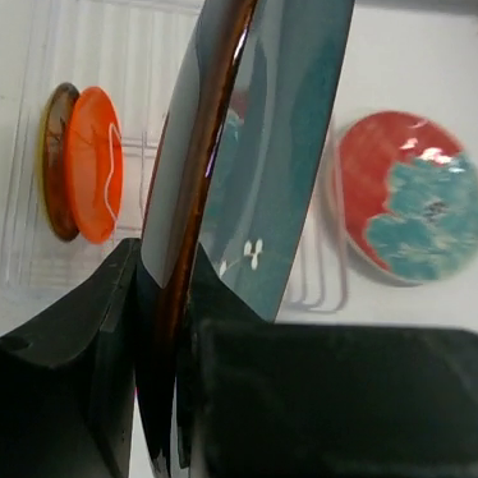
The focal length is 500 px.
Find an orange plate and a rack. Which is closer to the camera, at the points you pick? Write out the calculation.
Orange plate: at (91, 148), depth: about 45.3 cm
Rack: at (116, 8), depth: about 62.1 cm
Compare the depths: 45.3 < 62.1
Closer: orange plate
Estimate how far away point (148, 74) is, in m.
0.603
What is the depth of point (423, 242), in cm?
58.6
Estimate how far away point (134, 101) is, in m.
0.590
